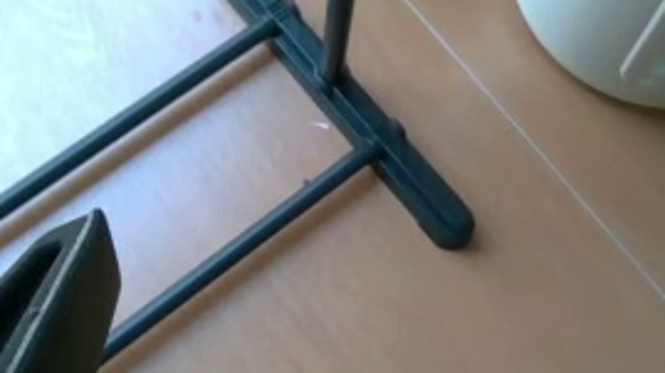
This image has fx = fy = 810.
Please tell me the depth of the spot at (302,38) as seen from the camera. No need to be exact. 86 centimetres or so.
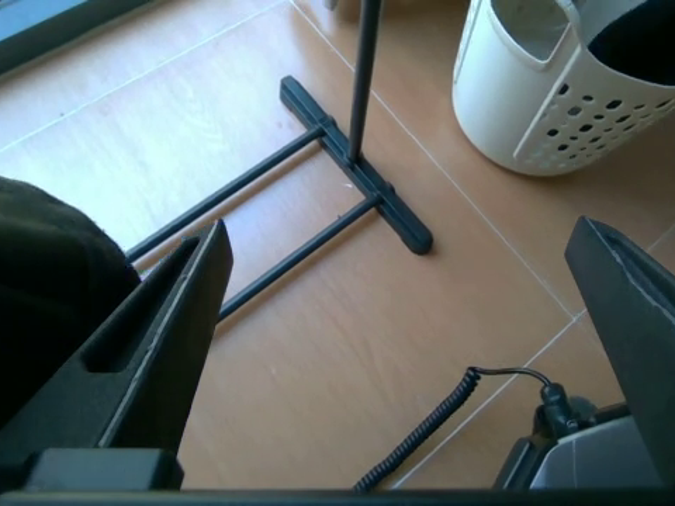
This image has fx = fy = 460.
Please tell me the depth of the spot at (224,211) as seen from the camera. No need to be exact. 84 centimetres or so.
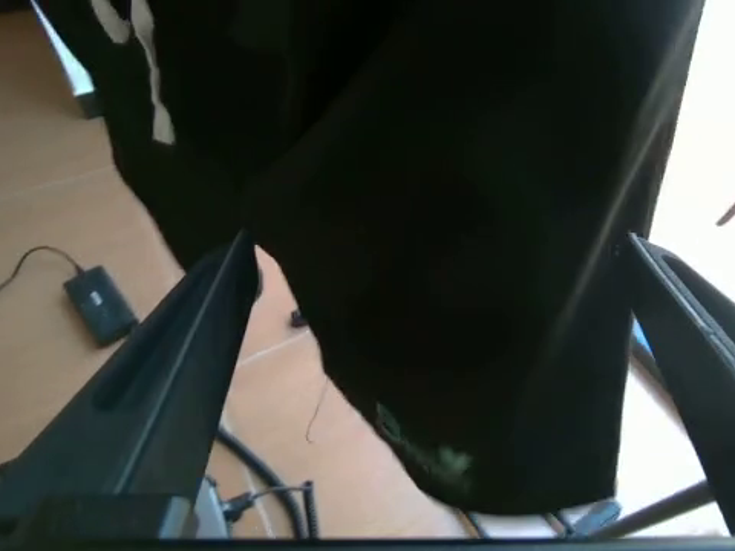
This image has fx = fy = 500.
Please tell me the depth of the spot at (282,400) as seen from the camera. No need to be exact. 119 centimetres or so.
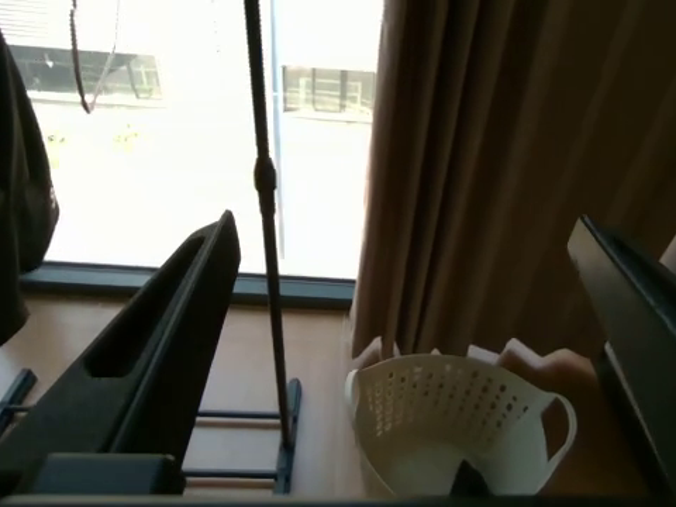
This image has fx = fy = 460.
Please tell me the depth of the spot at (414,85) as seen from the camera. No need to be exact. 90 centimetres or so.
